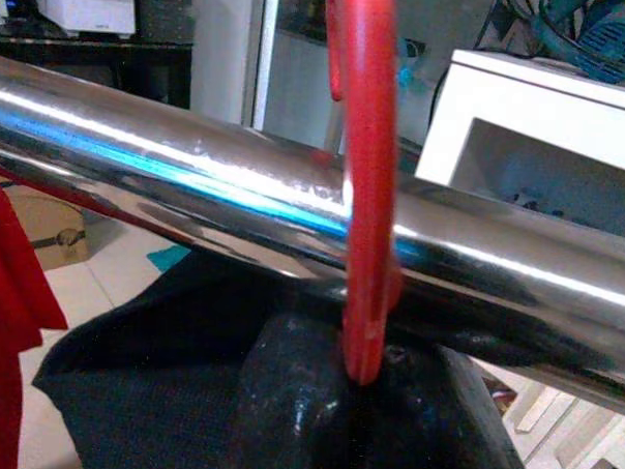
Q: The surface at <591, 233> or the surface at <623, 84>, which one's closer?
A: the surface at <591, 233>
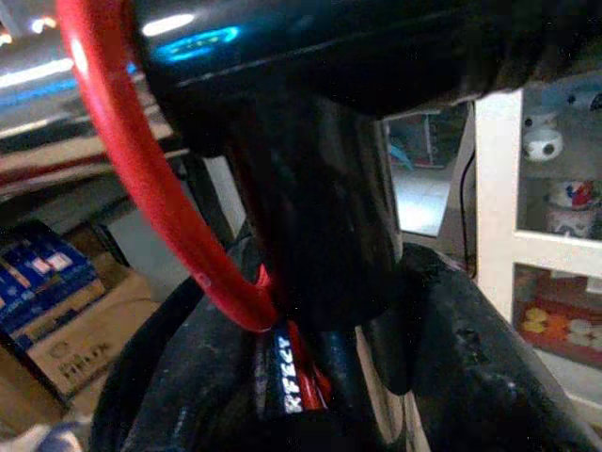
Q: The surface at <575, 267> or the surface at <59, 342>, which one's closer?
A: the surface at <575, 267>
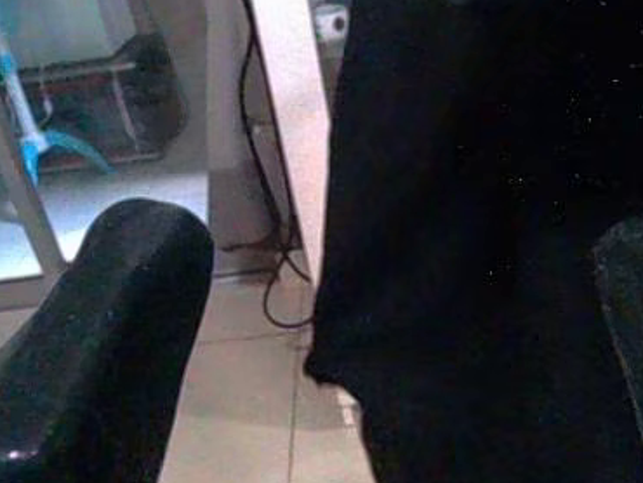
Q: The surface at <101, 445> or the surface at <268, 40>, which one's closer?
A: the surface at <101, 445>
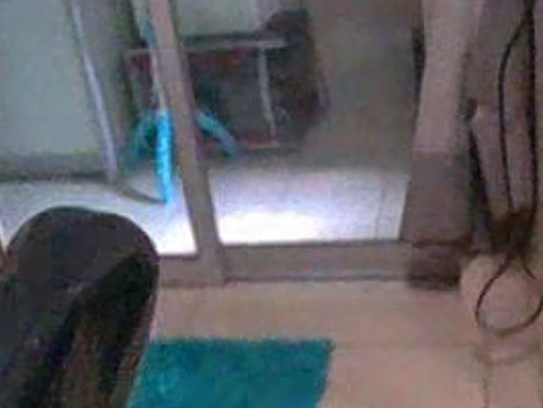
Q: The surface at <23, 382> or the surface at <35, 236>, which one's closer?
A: the surface at <23, 382>
